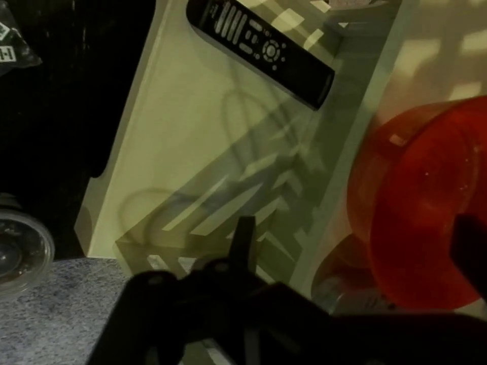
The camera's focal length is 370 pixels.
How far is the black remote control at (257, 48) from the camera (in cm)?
46.2
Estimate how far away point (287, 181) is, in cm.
59.4
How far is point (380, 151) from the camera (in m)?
0.190
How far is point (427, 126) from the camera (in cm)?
17.1
